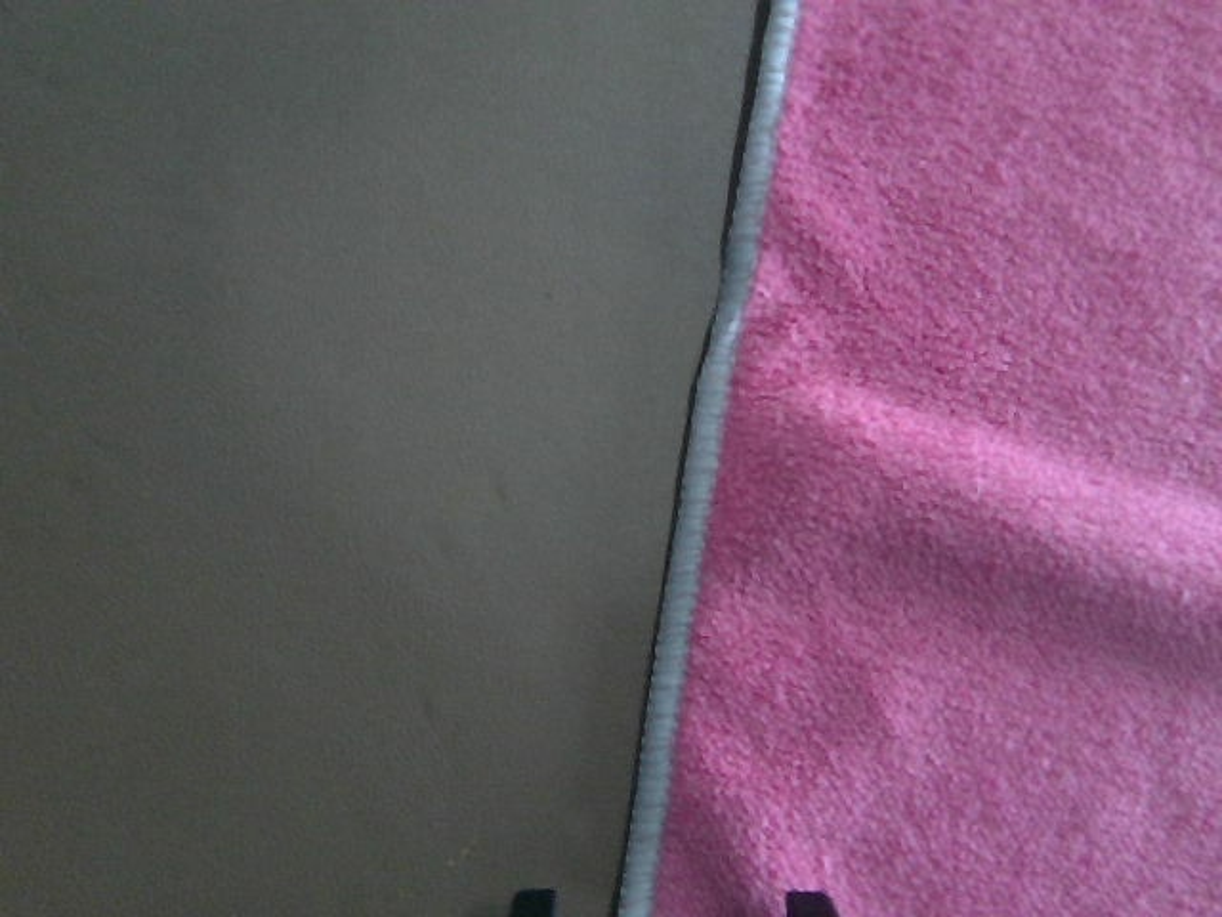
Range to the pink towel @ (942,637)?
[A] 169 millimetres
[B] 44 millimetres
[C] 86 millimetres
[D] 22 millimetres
[A]
